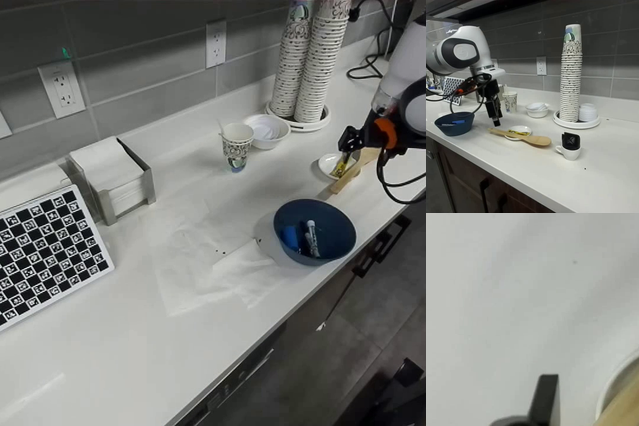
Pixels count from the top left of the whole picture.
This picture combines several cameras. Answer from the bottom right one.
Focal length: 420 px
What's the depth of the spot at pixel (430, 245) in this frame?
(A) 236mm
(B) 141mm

(A) 236mm

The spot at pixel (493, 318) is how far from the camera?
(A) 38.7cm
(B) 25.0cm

(B) 25.0cm

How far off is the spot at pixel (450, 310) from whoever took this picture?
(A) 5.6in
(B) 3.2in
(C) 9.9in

(C) 9.9in

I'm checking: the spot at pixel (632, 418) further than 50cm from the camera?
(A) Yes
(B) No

(B) No

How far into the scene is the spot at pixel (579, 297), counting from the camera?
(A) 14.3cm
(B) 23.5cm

(B) 23.5cm

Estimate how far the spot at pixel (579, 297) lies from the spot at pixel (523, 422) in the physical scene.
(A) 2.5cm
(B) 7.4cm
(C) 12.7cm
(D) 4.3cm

(C) 12.7cm

